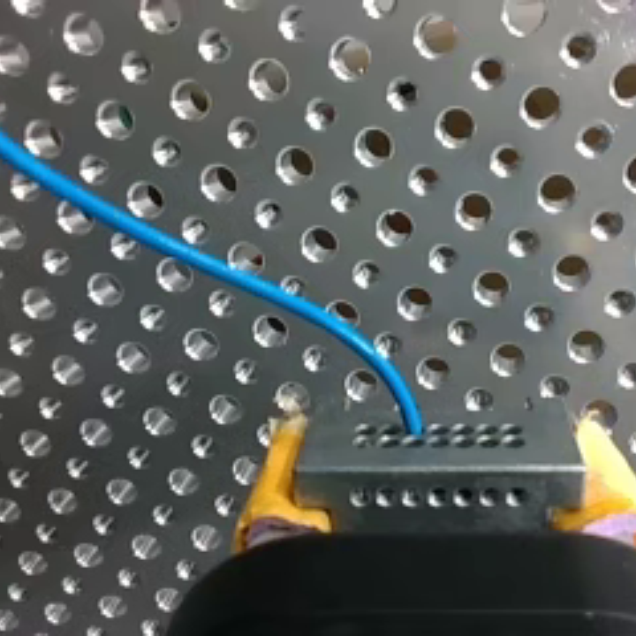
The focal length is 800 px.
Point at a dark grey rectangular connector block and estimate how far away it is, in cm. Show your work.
Location: (473, 478)
Edges: (296, 482), (582, 464)
Size in pixels = sqrt((582 - 296)^2 + (482 - 464)^2) = 287 px
Real size: about 4.0 cm
Distance = focal length * real size / size in pixels = 800 * 4.0 / 287 = 11.1 cm
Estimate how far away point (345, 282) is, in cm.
20.4
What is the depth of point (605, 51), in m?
0.176
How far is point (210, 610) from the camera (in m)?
0.080
